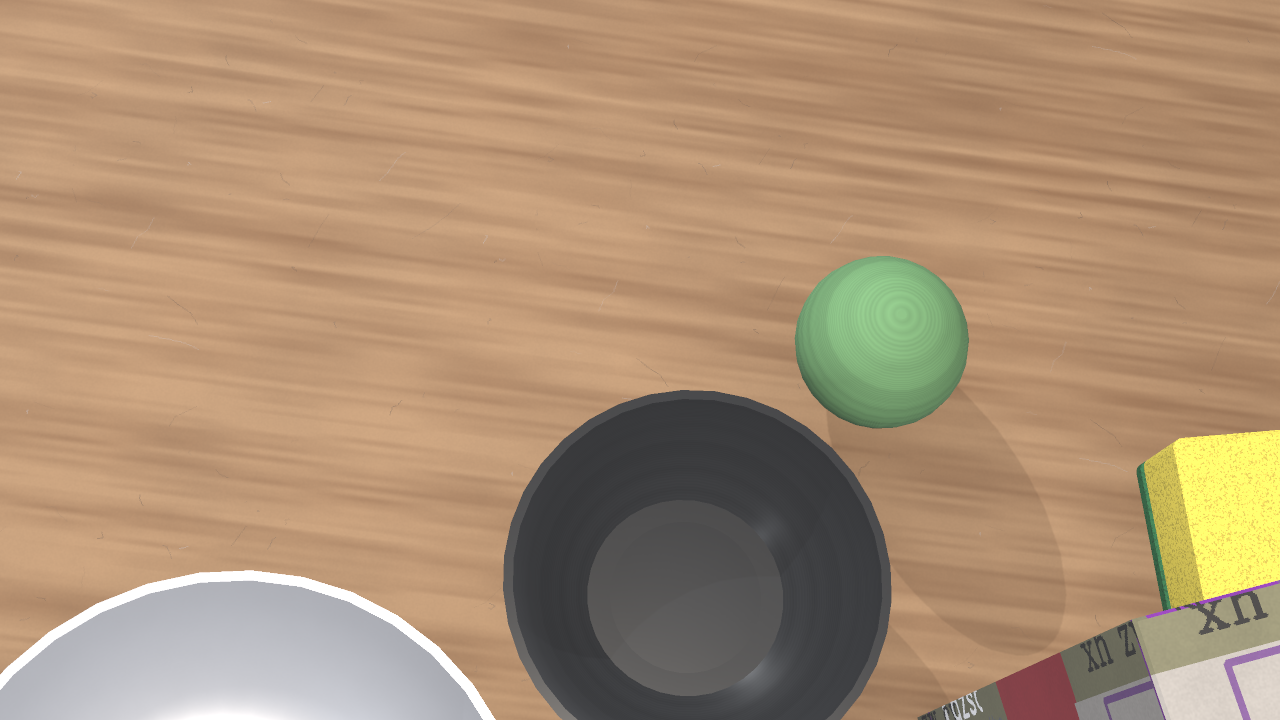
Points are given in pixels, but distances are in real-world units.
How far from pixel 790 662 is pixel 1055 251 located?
18.0cm

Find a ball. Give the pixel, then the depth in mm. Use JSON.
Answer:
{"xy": [881, 342], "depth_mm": 573}

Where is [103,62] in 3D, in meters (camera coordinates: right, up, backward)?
(-0.186, 0.103, -0.632)

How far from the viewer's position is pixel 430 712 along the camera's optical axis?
554mm

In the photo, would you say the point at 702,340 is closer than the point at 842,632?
No

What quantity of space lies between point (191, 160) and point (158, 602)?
0.533 ft

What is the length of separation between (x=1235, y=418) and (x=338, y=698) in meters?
0.321

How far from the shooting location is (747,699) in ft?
1.904

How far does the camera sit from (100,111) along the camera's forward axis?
0.627m

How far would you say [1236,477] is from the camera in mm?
591

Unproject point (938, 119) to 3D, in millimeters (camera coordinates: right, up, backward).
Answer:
(108, 87, -660)

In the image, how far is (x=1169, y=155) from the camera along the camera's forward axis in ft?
2.182

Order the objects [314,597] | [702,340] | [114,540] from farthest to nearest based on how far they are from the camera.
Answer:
[702,340], [114,540], [314,597]

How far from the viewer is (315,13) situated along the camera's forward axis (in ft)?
2.120

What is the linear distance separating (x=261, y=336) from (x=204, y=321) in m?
0.020

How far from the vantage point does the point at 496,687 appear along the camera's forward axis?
1.910 feet

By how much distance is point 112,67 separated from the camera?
632mm

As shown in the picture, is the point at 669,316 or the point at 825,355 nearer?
the point at 825,355
